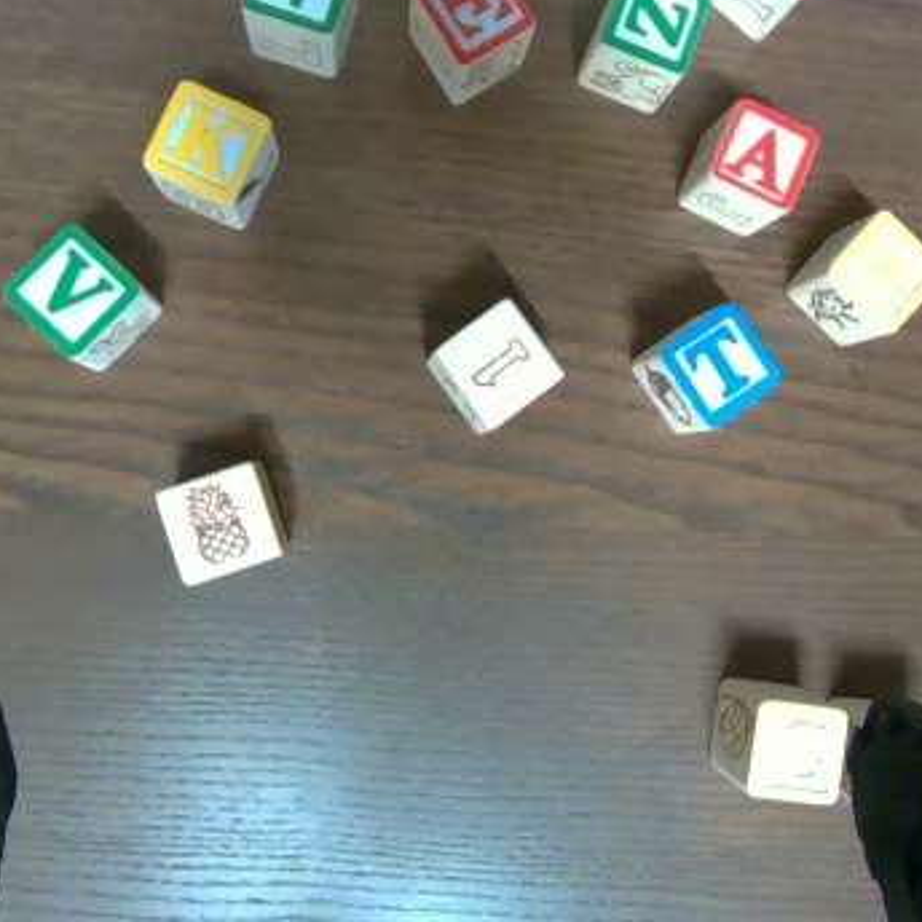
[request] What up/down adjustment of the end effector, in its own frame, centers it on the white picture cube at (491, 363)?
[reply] 24 mm down
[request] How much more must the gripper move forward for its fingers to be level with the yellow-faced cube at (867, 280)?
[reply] 202 mm
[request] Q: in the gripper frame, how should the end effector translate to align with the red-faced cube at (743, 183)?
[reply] 102 mm right; 24 mm up
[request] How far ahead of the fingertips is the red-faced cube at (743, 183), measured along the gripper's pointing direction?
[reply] 214 mm
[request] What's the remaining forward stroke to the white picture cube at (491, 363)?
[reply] 180 mm
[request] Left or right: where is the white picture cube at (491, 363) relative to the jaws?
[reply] right
